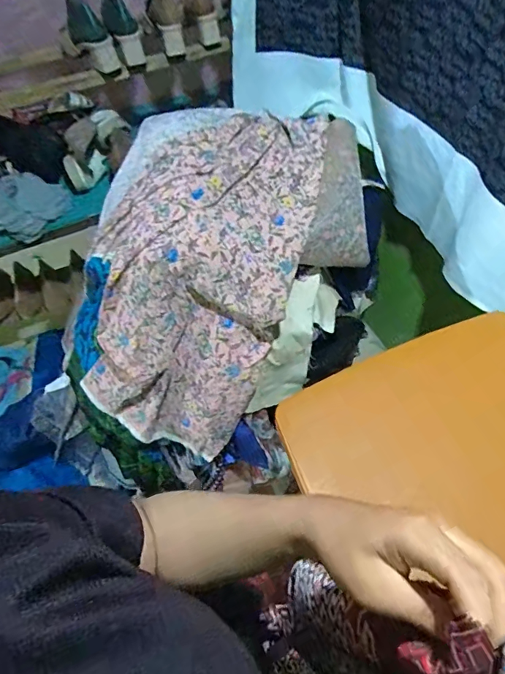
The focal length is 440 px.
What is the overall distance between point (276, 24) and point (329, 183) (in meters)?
0.46

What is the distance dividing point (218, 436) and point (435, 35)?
0.92 meters

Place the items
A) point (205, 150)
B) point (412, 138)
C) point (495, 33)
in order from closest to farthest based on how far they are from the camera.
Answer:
point (495, 33)
point (205, 150)
point (412, 138)

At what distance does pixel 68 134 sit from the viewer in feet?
3.81

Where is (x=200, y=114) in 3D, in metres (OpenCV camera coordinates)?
(-0.104, -0.456, 0.930)

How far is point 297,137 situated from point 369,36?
33.4cm

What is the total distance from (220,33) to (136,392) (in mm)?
907

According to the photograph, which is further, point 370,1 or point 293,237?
point 370,1

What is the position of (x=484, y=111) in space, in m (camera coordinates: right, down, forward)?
(0.415, -0.402, 0.770)

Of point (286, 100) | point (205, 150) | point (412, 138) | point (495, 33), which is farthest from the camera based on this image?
point (286, 100)

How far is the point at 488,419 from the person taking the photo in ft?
1.90

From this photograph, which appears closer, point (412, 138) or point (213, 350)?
point (213, 350)

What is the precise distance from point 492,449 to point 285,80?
985 millimetres

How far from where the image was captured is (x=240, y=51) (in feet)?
3.50

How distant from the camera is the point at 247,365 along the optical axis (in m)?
0.89

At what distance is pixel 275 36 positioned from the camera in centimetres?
105.7

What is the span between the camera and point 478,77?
0.76 meters

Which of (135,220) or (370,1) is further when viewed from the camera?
(370,1)

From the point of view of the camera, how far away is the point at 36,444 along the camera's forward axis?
128.4 cm

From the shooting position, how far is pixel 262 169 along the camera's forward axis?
2.907ft

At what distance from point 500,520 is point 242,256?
57.3 centimetres

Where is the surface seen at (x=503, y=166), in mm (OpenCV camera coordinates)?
(431, -292, 735)

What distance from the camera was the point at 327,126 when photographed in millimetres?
912
